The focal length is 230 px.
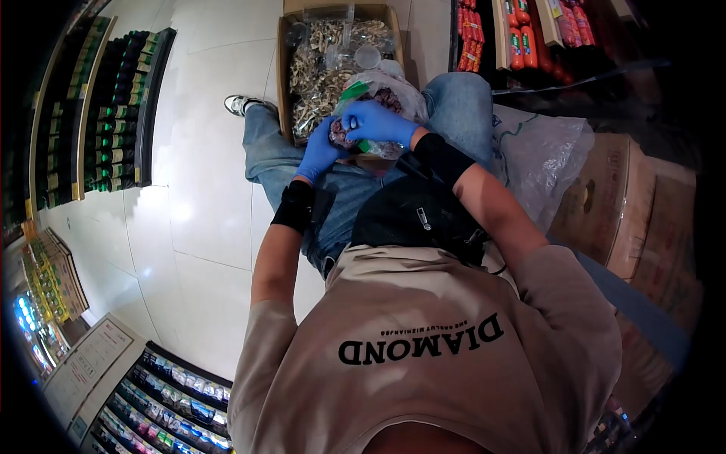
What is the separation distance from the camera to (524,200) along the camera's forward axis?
359mm

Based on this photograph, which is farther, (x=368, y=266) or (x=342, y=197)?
(x=342, y=197)

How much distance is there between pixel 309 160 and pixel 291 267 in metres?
0.232

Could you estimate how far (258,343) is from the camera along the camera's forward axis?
260mm

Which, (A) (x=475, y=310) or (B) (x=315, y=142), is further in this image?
(B) (x=315, y=142)

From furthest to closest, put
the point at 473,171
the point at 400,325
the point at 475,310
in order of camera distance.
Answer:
the point at 473,171, the point at 400,325, the point at 475,310

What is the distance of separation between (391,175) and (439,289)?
26.8 centimetres

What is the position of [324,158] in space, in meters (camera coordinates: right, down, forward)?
(-0.068, -0.152, 0.496)

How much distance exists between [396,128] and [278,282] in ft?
1.139

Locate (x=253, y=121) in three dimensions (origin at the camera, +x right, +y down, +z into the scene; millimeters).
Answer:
(-363, -375, 705)

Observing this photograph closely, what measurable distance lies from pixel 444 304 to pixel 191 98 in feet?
4.709

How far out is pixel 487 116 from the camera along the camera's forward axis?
416mm

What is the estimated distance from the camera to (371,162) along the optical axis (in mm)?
944

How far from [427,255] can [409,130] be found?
22.4cm

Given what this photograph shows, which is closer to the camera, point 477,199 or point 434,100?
point 477,199

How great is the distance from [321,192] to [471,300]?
360 mm

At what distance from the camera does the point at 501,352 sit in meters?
0.160

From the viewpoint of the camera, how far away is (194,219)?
1120mm

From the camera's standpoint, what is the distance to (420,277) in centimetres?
31.6

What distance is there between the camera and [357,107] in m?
0.439

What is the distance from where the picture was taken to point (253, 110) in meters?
0.751

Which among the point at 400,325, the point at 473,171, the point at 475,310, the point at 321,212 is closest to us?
the point at 475,310

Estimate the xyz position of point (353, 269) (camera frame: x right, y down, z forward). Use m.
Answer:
(-0.004, 0.069, 0.378)
